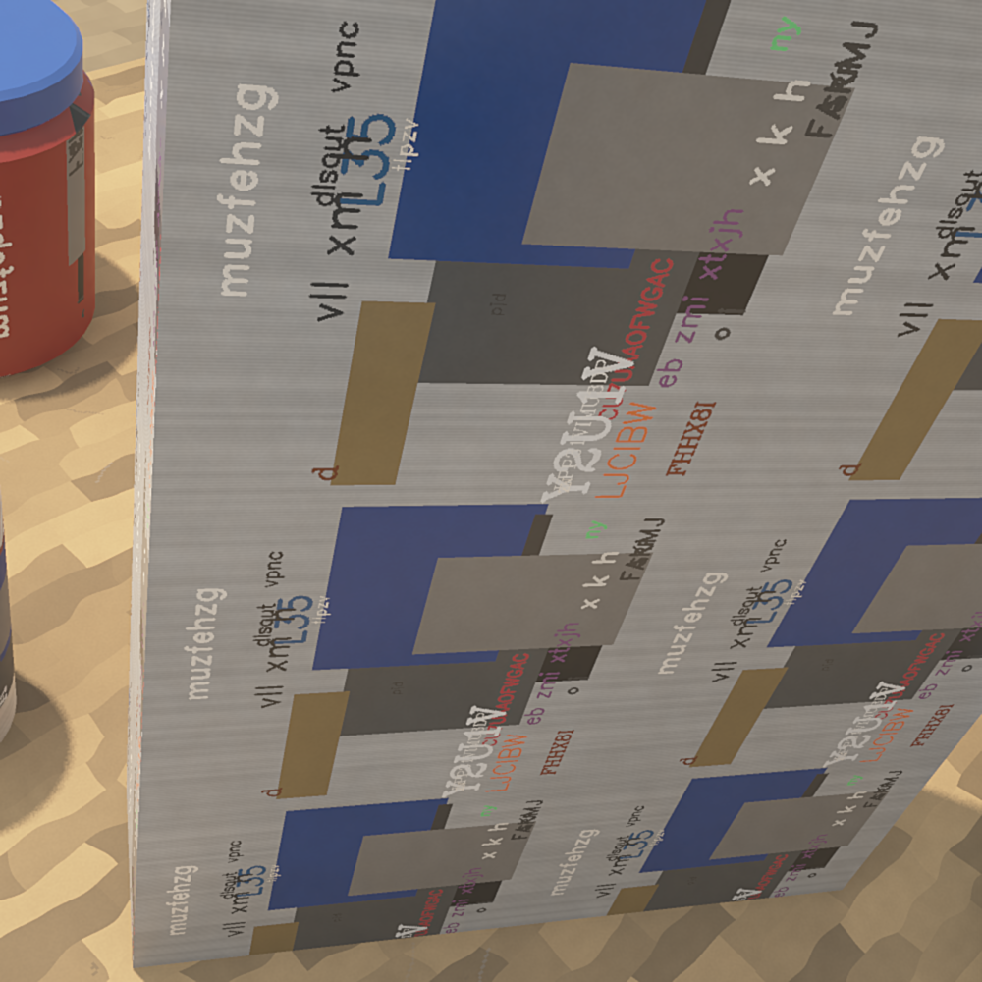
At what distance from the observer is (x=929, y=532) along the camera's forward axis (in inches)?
10.42

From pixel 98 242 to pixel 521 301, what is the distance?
1.213ft

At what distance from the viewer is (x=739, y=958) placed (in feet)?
1.198

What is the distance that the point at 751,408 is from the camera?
22.7 cm

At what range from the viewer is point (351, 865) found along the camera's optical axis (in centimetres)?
31.4

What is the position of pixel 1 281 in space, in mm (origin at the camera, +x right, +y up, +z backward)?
(-157, 67, -428)

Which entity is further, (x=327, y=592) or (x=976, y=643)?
(x=976, y=643)

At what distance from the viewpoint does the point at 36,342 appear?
17.86 inches

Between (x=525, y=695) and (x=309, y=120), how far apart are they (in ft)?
0.469

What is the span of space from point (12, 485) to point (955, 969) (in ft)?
1.051

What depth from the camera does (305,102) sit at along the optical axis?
0.168m

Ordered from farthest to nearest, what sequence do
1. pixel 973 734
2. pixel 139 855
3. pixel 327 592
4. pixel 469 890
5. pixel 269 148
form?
pixel 973 734 → pixel 469 890 → pixel 139 855 → pixel 327 592 → pixel 269 148

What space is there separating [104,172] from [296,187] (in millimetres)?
416

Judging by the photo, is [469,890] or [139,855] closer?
[139,855]

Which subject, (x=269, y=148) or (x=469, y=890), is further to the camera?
(x=469, y=890)

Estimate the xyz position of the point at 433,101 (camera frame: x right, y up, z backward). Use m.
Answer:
(-0.007, 0.050, -0.171)

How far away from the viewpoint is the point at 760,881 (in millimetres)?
370

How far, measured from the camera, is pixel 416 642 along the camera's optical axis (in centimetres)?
25.5

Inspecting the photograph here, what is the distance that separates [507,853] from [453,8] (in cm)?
22.0

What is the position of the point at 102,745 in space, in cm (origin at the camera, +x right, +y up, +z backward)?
(-10.8, -7.1, -37.1)

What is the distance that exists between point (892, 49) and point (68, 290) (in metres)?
0.337

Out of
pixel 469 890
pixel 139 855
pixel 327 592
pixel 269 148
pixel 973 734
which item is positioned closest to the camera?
pixel 269 148

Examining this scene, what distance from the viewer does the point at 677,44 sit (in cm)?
17.3
